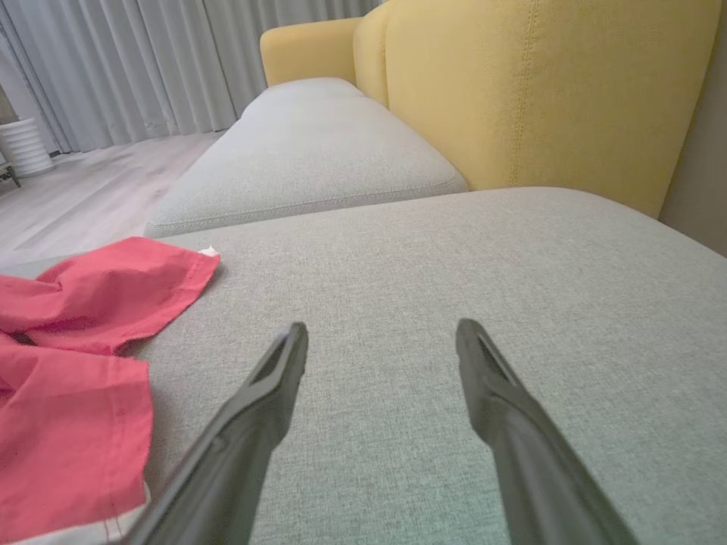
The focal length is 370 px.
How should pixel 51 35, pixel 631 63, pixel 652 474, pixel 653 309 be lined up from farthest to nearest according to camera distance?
1. pixel 51 35
2. pixel 631 63
3. pixel 653 309
4. pixel 652 474

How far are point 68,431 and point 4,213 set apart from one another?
261.5 centimetres

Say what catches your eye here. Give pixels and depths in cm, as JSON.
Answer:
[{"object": "garment", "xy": [26, 356], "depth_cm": 18.6}, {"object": "yellow backrest", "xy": [535, 91], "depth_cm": 52.2}]

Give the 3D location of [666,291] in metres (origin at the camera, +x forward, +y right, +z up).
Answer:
(0.250, 0.213, -0.013)

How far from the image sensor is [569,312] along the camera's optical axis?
235 mm

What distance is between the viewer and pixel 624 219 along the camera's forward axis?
14.14 inches

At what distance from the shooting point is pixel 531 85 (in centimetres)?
52.0

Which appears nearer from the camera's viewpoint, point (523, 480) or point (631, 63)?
point (523, 480)

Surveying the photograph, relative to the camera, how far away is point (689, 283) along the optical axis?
0.257 m

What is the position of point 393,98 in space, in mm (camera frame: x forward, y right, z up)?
(1418, 111, 638)

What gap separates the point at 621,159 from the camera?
0.563m

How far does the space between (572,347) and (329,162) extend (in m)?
0.552

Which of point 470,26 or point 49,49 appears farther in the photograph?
point 49,49

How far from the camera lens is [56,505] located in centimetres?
14.9

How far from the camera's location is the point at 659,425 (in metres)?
0.164

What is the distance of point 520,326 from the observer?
0.227 meters

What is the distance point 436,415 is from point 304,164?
579mm

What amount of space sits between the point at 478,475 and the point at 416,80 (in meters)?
1.063
